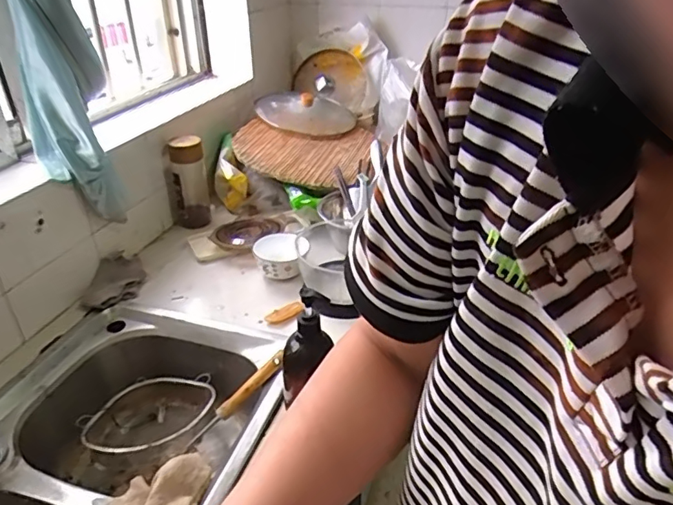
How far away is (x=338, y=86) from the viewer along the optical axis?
62.08 inches

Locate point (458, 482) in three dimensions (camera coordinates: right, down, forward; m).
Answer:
(0.072, 0.136, 0.305)

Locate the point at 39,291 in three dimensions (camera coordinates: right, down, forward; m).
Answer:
(-0.505, 0.066, 0.877)

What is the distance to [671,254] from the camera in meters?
0.182

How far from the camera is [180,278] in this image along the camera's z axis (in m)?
1.024

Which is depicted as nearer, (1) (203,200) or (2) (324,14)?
(1) (203,200)

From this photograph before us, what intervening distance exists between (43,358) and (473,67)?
0.833 m

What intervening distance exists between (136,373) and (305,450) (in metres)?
0.633

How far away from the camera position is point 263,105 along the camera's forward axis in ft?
4.642

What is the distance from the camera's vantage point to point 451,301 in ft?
1.041

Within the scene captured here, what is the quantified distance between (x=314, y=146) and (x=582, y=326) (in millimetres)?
1163

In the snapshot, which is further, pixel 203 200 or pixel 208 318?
pixel 203 200

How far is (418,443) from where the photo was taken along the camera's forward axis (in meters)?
0.335

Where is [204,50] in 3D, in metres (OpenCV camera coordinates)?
(-0.369, -0.564, 1.440)

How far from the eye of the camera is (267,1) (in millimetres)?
1428

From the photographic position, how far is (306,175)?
1175 millimetres

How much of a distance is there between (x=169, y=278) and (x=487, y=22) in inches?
35.21

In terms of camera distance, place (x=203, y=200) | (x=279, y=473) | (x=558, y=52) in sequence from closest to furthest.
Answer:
(x=558, y=52) < (x=279, y=473) < (x=203, y=200)

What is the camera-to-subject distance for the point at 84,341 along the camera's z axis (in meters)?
0.879

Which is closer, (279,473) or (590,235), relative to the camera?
(590,235)

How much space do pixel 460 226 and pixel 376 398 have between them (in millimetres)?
163

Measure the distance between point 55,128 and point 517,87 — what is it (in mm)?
869

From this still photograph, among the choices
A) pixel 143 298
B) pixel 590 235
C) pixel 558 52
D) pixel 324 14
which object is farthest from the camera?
pixel 324 14
